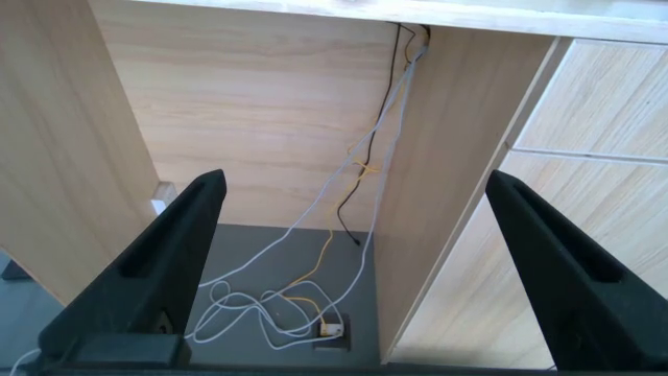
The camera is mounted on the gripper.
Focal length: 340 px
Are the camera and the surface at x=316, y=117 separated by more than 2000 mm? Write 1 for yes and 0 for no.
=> 0
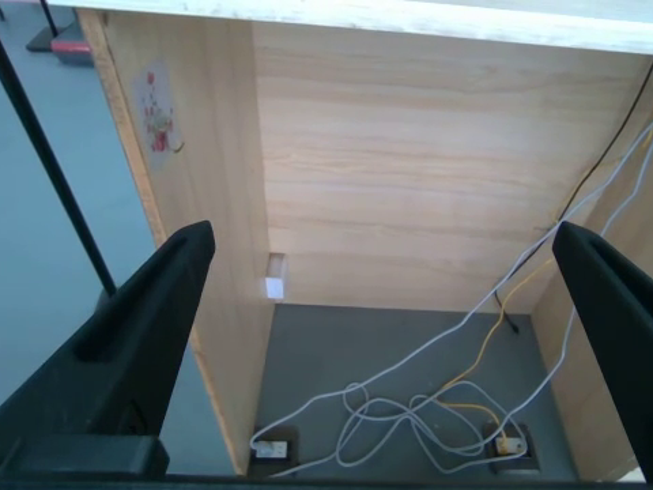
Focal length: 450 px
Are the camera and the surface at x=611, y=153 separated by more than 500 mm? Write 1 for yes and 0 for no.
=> 1
